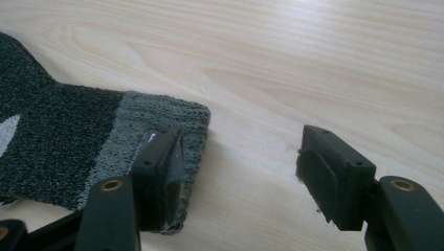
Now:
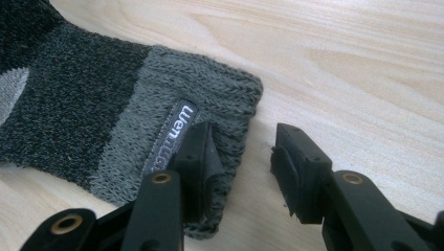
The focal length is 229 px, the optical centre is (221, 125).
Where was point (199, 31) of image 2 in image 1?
[132, 55]
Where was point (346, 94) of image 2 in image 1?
[226, 98]
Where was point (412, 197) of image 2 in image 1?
[259, 162]
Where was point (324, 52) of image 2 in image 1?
[215, 70]
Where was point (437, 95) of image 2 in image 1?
[279, 98]
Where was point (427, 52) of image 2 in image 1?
[277, 71]
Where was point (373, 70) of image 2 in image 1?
[244, 82]
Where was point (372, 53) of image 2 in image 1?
[245, 71]
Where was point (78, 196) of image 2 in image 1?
hidden
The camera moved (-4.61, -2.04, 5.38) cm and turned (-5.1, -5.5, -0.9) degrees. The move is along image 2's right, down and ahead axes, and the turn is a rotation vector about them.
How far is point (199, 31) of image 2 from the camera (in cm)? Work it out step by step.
Same point in image 1: (132, 55)
Lens distortion: small
Without the rotation = (132, 55) rotated by (5.1, 5.5, 0.9) degrees = (155, 33)
Shift in x = 155 - 199 = -44 px
Pixels from centre = 155 - 221 = -66 px
Depth = (focal length · move right - pixels from centre · move ahead) / shift = (229 · (-4.61) - (-66) · 5.38) / (-44) = (-1055.69 - (-355.08)) / (-44) = -700.61 / (-44) = 15.9 cm
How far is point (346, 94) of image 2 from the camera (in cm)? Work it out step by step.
Same point in image 1: (226, 98)
Lens distortion: small
Without the rotation = (226, 98) rotated by (5.1, 5.5, 0.9) degrees = (249, 77)
Shift in x = 249 - 346 = -97 px
Pixels from centre = 249 - 221 = 28 px
Depth = (focal length · move right - pixels from centre · move ahead) / shift = (229 · (-4.61) - 28 · 5.38) / (-97) = (-1055.69 - 150.64) / (-97) = -1206.33 / (-97) = 12.4 cm
